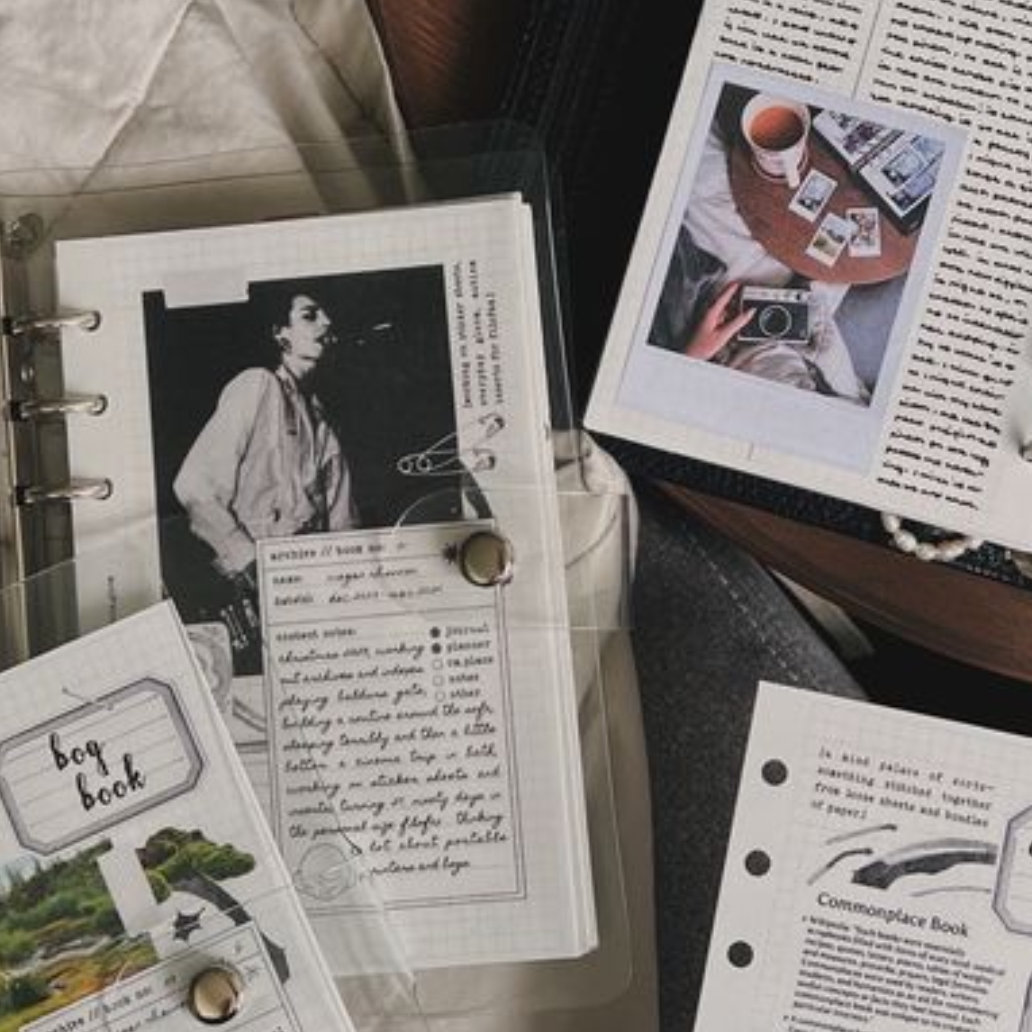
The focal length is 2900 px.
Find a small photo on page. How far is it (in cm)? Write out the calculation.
Location: (795, 266)
Edges: (741, 439), (844, 109)
Span in pixels = √((844 − 741)² + (439 − 109)²) = 346 px
Actual span ≈ 7.2 cm
Depth = focal length × actual span / span in pixels = 2900 × 7.2 / 346 = 60.3 cm
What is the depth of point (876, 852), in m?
0.626
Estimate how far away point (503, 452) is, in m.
0.619
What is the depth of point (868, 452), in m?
0.597
